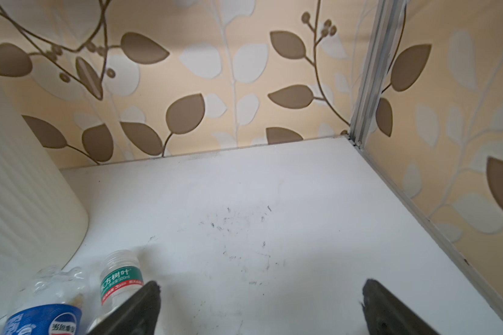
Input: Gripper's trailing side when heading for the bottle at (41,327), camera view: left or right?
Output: right
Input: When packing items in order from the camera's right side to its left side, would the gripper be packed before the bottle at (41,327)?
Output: yes
